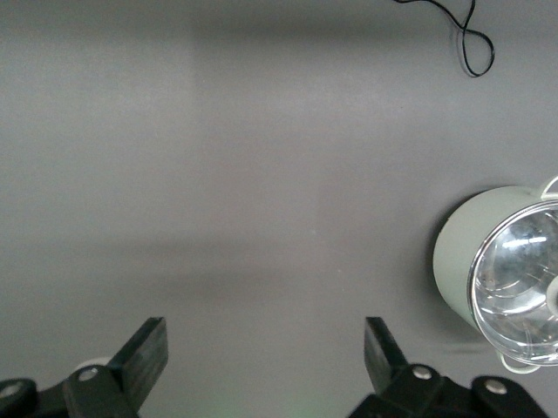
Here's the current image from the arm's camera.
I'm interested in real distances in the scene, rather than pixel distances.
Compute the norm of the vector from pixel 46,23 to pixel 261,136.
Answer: ~37.7 cm
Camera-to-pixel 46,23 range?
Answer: ~52.2 cm
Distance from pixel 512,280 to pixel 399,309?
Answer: ~19.3 cm
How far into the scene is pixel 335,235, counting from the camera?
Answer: ~59.1 cm
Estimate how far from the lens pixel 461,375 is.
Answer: ~64.9 cm
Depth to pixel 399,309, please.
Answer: ~62.0 cm
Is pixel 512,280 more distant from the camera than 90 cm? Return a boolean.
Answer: false
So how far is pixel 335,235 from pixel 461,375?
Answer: ~38.2 cm
